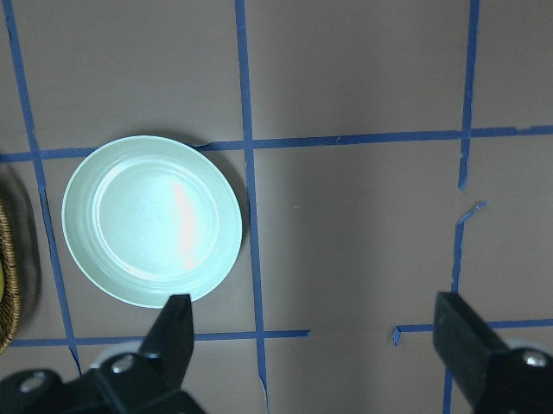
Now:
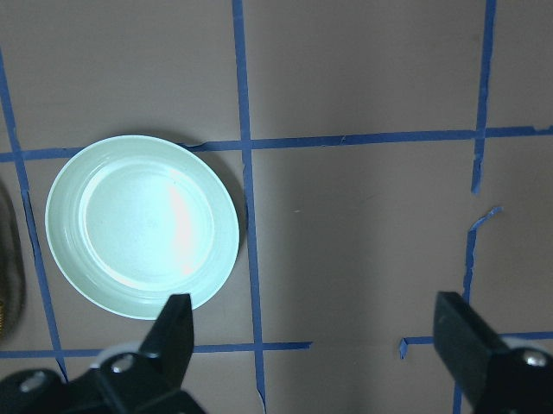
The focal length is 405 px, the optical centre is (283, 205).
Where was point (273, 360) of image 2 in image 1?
[274, 348]
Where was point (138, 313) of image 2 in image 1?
[147, 302]
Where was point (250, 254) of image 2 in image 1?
[252, 247]
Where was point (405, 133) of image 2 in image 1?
[396, 133]
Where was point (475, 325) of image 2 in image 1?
on the gripper
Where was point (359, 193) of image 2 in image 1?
[354, 189]
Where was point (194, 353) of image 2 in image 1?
[199, 342]
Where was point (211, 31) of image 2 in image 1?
[216, 39]
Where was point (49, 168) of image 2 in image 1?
[65, 167]
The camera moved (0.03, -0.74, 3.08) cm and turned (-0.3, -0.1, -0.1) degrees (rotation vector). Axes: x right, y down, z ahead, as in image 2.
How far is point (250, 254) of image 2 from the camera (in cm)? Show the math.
In image 1: (252, 247)
Lens distortion: small
Without the rotation = (252, 247) rotated by (0.3, 0.1, 0.1) degrees = (253, 245)
Disparity in y = 245 - 254 = -9 px, too small to triangulate
Estimated depth ≈ 44.1 cm
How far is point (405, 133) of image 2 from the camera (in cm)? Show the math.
In image 1: (396, 133)
Lens distortion: small
Without the rotation = (396, 133) rotated by (0.3, 0.1, 0.1) degrees = (397, 131)
Disparity in x = 397 - 405 = -8 px, too small to triangulate
Estimated depth ≈ 40.7 cm
